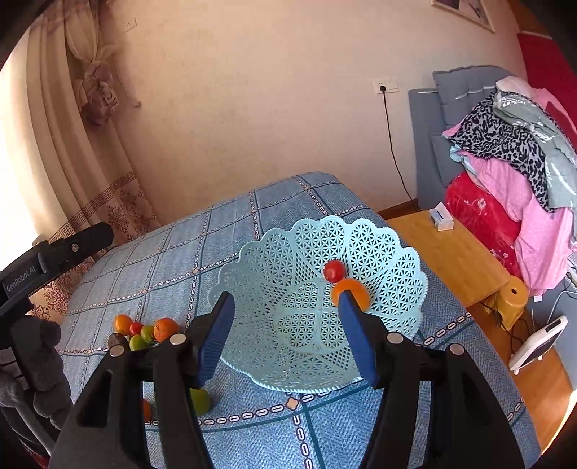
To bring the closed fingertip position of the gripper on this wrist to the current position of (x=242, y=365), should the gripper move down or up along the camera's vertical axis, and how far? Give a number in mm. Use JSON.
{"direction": "down", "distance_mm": 67}

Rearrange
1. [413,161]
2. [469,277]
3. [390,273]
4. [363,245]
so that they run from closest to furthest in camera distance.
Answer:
[390,273]
[363,245]
[469,277]
[413,161]

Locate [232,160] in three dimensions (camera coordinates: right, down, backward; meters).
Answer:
(-0.294, -0.426, -1.139)

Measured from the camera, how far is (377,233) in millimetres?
247

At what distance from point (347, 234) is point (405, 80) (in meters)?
1.393

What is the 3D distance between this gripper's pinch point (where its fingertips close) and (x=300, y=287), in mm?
149

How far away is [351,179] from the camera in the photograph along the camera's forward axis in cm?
131.0

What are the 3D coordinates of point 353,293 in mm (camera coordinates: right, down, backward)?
(67, 55, -209)

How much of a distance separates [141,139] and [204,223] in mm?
898

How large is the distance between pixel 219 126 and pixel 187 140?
0.634ft

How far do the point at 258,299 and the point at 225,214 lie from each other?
0.320 meters

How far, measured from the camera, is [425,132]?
108.2 centimetres

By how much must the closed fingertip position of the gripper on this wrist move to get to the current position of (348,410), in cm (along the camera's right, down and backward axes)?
(5.2, 10.9, -1.1)

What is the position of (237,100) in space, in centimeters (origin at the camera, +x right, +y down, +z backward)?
(-25.4, -71.2, -97.0)

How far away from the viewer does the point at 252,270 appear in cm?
27.6

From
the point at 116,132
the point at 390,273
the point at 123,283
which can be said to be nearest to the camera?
the point at 390,273

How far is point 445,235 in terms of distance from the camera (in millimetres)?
837

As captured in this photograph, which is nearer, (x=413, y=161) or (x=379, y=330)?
(x=379, y=330)

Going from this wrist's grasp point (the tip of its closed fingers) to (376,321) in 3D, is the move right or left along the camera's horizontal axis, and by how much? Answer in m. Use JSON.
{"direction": "right", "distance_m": 0.038}

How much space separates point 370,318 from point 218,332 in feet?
0.222

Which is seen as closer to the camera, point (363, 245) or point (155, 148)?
point (363, 245)

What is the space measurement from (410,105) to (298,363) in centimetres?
153.3

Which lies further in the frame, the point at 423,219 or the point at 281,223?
the point at 423,219

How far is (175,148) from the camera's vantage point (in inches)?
40.72

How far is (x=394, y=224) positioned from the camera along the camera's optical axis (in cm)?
101.9

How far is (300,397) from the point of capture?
164 millimetres

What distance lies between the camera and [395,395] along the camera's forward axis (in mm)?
47
